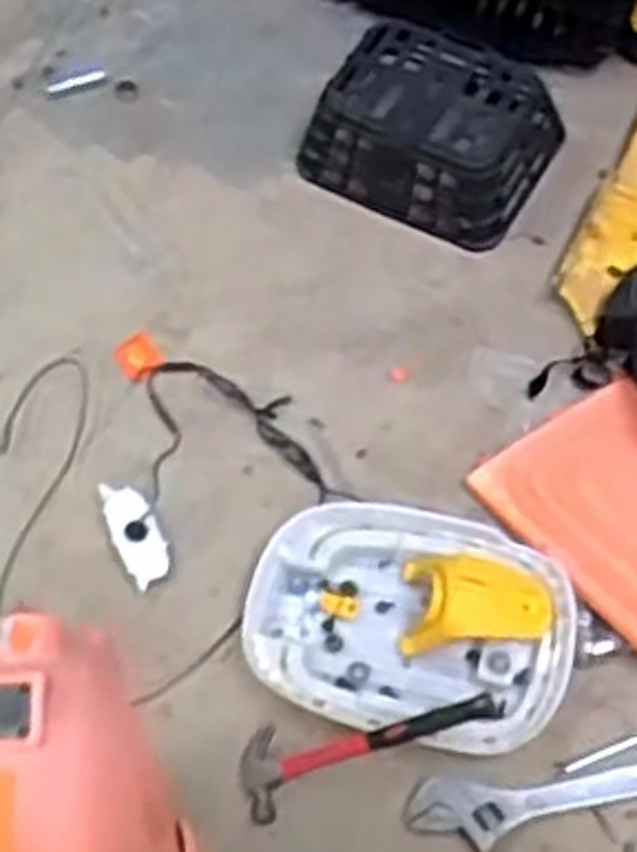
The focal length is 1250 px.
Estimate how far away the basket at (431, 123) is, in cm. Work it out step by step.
Opposite edges: (323, 87), (542, 178)
Physical size ≈ 31.9 cm
Size in pixels = √((542 − 323)² + (178 − 87)²) = 237 px
Depth = focal length × physical size ÷ size in pixels = 1250 × 31.9 ÷ 237 = 168.2 cm
